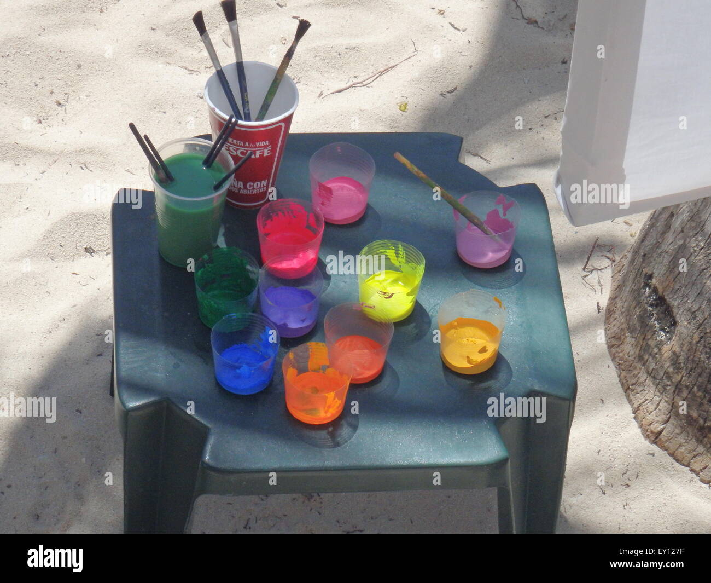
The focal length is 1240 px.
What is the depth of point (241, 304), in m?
0.968
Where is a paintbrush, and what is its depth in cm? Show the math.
Location: (215, 63)
Opposite edges: (196, 13), (238, 118)
Size in the image = √((238 − 196)² + (118 − 13)²) = 113 px
Actual size ≈ 9.0 cm
Distance from the camera = focal length × actual size / size in the image = 1240 × 9.0 / 113 = 98.8 cm
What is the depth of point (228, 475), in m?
0.905
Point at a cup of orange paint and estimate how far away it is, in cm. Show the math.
Location: (471, 331)
Opposite edges: (464, 374), (478, 289)
Size in the image = √((478 − 464)² + (374 − 289)²) = 86 px
Actual size ≈ 6.7 cm
Distance from the camera = focal length × actual size / size in the image = 1240 × 6.7 / 86 = 96.6 cm
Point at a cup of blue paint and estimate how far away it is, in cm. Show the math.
Location: (244, 352)
Opposite edges: (242, 394), (245, 314)
Size in the image = √((245 − 242)² + (394 − 314)²) = 80 px
Actual size ≈ 6.2 cm
Distance from the camera = focal length × actual size / size in the image = 1240 × 6.2 / 80 = 96.1 cm
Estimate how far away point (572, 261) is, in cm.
135.8
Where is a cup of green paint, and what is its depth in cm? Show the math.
Location: (190, 200)
Opposite edges: (182, 267), (196, 137)
Size in the image = √((196 − 182)² + (267 − 137)²) = 131 px
Actual size ≈ 10.2 cm
Distance from the camera = focal length × actual size / size in the image = 1240 × 10.2 / 131 = 96.5 cm
